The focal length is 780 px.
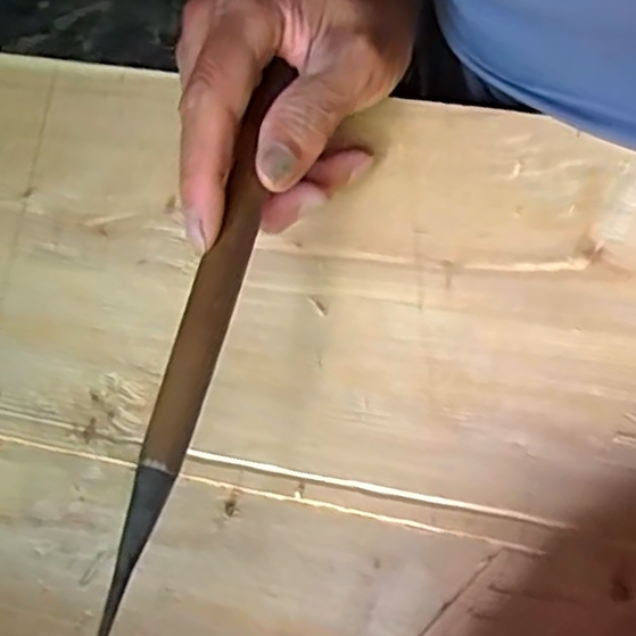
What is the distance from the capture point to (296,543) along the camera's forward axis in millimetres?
290

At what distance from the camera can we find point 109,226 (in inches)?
13.70

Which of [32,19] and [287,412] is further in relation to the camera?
[32,19]

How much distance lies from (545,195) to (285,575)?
0.189m

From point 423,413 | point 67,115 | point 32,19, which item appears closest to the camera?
point 423,413

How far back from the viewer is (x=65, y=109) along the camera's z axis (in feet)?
1.204

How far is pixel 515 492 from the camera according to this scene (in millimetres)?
296

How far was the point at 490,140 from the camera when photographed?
1.134ft

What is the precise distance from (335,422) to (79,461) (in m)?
0.104

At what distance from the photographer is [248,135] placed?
0.920 ft

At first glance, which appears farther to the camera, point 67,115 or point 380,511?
point 67,115

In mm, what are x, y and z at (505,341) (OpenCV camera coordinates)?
(75, 10, 317)

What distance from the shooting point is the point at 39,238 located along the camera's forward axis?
34.7cm

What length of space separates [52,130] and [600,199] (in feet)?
0.808

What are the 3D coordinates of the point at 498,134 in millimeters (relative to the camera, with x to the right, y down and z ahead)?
(78, -79, 346)

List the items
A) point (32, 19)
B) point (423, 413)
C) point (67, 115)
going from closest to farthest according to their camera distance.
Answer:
point (423, 413) < point (67, 115) < point (32, 19)

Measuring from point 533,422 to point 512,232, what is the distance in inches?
3.16

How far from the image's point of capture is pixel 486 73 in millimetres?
357

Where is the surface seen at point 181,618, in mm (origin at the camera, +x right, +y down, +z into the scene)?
(-48, 107, 271)

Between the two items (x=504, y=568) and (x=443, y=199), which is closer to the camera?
(x=504, y=568)

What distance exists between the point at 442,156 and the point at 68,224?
16.8 centimetres

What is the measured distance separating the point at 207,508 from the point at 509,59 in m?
0.221

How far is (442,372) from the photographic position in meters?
0.315
